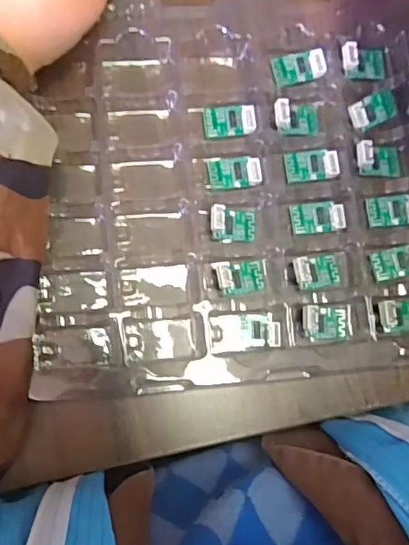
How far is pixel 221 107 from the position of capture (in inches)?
12.26

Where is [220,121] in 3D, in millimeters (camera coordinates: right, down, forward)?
(8, -85, 311)

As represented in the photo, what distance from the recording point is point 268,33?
32.7cm

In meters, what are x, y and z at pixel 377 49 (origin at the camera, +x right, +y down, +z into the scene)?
(0.100, -0.131, 0.337)

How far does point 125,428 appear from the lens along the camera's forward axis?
0.918ft

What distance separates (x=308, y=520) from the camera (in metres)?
0.236

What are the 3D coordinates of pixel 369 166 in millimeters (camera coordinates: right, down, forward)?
(92, -59, 318)

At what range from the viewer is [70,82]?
0.304 metres

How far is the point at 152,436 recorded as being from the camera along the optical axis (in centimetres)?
28.0

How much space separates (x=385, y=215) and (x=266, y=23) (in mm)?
132

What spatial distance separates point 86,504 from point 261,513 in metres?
0.078

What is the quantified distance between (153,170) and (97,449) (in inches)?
6.20

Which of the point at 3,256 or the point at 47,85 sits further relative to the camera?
the point at 47,85

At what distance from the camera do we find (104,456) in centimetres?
27.7

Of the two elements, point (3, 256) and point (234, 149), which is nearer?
point (3, 256)

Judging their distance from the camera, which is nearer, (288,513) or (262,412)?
(288,513)

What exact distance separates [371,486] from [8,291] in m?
0.177

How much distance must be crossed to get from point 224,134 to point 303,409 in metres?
0.161

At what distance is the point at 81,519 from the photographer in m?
0.210

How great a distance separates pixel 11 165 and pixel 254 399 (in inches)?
6.75

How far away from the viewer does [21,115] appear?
0.232 meters
